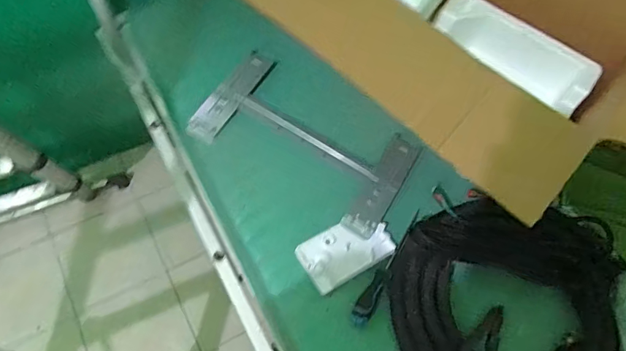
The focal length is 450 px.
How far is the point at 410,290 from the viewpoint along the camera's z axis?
0.762 metres

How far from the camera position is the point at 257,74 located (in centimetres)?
92.9

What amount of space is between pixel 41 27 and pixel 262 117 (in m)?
0.774

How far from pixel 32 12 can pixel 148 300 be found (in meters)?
0.884

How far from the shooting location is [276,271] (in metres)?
0.789

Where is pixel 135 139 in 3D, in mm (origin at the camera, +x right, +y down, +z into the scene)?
(-653, -130, 1623)

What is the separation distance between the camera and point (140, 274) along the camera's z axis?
141.7 cm

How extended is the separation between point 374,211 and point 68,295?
1.061 m

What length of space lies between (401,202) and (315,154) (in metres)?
0.190

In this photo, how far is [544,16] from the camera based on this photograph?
36.67 inches

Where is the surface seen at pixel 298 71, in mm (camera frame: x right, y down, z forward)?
(-30, -222, 949)

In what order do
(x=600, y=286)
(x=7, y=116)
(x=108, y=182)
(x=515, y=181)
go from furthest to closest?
(x=108, y=182)
(x=7, y=116)
(x=600, y=286)
(x=515, y=181)

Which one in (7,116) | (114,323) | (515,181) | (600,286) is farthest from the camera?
(114,323)

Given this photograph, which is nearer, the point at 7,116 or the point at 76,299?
the point at 7,116

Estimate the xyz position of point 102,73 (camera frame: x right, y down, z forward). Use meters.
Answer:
(-0.669, -0.324, 1.405)

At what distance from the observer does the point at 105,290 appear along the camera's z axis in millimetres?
1384

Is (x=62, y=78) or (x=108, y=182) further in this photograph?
(x=108, y=182)

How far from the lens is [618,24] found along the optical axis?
859 mm

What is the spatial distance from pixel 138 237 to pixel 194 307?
303 millimetres

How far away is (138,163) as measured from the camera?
1603 mm

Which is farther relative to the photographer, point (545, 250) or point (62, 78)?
point (62, 78)

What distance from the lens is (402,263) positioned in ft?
2.569

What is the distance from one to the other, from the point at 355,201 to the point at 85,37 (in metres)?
1.005
